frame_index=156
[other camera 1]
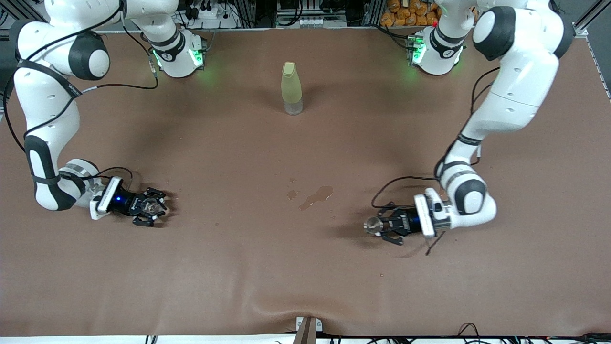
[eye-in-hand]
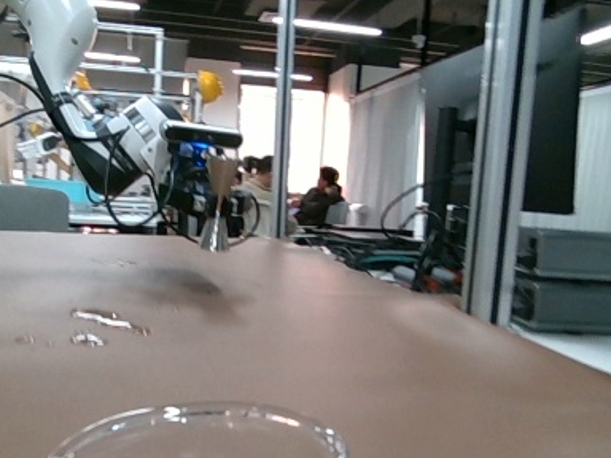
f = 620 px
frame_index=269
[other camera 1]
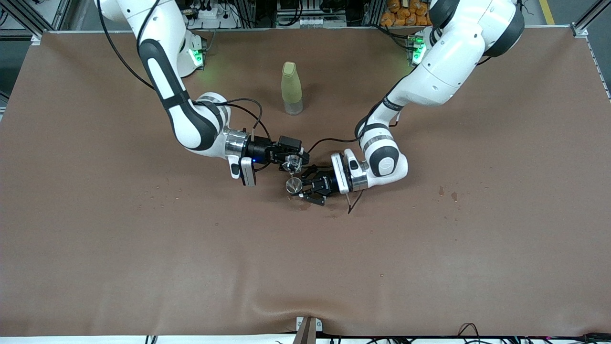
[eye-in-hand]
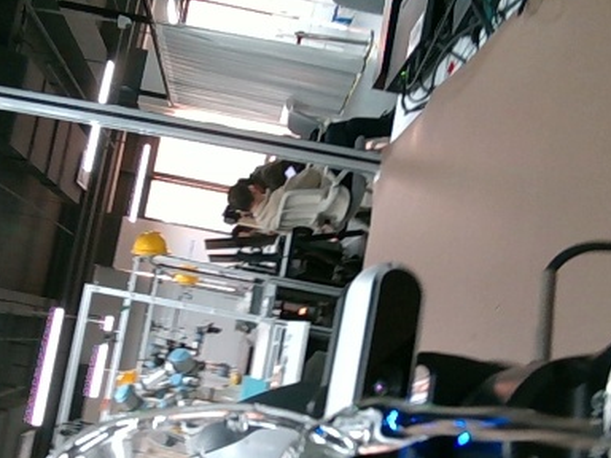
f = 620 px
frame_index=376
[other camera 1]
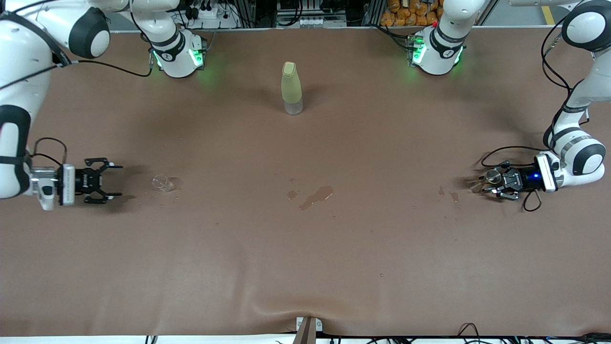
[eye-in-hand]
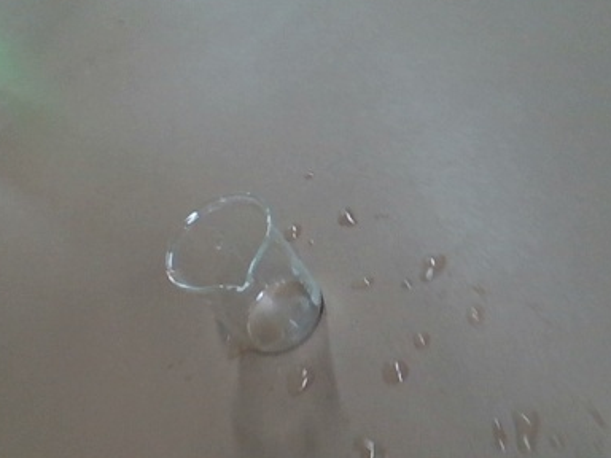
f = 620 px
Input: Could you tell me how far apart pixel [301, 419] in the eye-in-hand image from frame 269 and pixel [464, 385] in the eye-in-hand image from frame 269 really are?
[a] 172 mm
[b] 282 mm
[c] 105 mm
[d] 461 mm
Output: c
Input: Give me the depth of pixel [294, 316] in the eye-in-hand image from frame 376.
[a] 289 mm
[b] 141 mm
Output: a
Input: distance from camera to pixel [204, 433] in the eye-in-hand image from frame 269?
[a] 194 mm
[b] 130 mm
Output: b
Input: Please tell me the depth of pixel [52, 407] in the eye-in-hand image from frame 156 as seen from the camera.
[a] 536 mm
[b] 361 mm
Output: b
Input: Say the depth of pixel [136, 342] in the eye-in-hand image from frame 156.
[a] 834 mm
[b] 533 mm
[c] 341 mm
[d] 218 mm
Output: b
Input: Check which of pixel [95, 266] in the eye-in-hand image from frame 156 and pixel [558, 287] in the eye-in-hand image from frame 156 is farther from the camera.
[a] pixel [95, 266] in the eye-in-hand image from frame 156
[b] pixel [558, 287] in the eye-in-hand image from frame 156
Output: a
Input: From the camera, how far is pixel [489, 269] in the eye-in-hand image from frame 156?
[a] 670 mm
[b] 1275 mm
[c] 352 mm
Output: a
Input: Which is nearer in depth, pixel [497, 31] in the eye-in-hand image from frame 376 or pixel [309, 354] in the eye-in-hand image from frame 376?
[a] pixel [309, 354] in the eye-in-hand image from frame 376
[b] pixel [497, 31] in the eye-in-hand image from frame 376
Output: a
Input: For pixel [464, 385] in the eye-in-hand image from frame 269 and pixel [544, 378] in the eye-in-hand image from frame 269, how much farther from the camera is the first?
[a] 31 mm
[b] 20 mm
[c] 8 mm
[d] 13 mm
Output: a
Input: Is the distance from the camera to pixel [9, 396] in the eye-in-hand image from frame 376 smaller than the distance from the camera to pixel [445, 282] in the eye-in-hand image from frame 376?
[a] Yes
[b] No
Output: b
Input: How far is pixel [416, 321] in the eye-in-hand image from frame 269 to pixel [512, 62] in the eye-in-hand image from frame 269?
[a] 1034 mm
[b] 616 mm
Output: b
